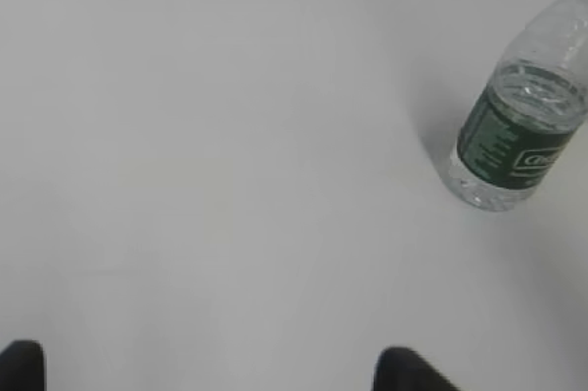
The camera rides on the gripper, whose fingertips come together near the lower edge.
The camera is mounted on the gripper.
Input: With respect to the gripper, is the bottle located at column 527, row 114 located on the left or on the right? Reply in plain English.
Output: It's right for the bottle located at column 527, row 114.
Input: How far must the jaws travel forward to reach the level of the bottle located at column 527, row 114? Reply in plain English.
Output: The bottle located at column 527, row 114: 24.1 cm.
